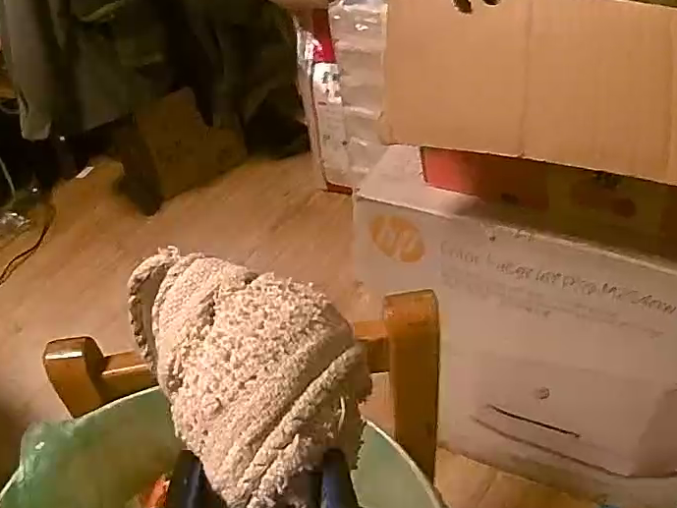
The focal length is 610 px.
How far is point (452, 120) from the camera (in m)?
0.438
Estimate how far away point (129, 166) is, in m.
1.498
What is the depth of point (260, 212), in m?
1.422
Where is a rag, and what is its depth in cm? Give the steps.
Pixel: (262, 373)
Endpoints: (172, 416), (353, 336)
Size in pixels = sqrt((353 - 172)^2 + (416 - 336)^2) = 198 px
Physical size: about 4.1 cm
Distance = focal length * physical size / size in pixels = 610 * 4.1 / 198 = 12.6 cm
